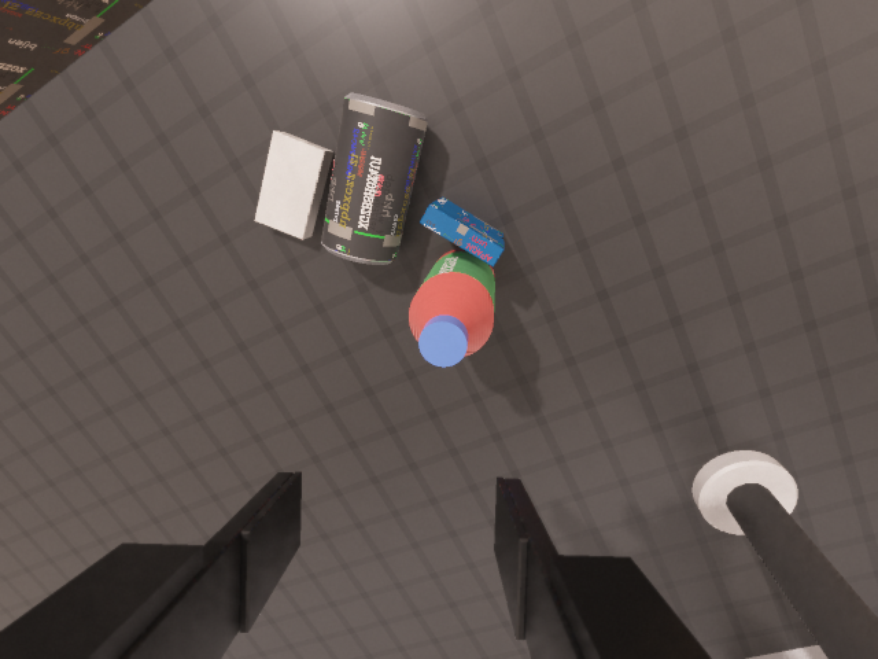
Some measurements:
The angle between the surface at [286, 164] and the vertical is 90 degrees.
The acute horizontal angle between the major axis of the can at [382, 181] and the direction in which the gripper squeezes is 77 degrees.
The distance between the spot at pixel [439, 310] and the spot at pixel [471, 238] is 71 mm.
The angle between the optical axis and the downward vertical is 21 degrees.
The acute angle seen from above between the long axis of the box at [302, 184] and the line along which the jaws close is 71 degrees.
